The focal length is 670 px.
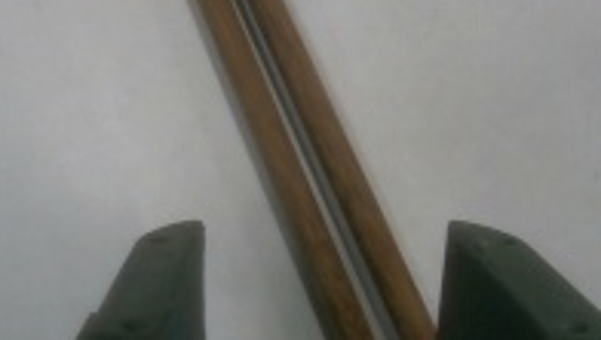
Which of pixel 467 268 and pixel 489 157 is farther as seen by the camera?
pixel 489 157

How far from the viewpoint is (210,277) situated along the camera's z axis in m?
0.127

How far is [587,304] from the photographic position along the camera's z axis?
0.076m

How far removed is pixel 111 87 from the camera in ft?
0.425

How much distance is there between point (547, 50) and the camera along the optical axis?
0.143 meters

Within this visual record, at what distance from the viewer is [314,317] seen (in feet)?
0.424

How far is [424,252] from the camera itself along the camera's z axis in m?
0.134

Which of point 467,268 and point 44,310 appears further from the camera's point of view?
point 44,310

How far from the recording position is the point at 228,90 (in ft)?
0.435

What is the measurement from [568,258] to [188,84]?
85 millimetres

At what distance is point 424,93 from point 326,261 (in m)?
0.040

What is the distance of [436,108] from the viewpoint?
0.453 ft

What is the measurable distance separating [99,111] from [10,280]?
0.036 m

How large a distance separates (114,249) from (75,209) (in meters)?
0.011

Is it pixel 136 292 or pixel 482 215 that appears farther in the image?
pixel 482 215

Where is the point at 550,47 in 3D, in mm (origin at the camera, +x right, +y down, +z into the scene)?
(51, -25, 143)

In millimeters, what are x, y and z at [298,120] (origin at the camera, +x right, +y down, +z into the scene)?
(-1, -9, 135)

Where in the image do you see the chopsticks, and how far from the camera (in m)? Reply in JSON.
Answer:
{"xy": [311, 108], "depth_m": 0.134}
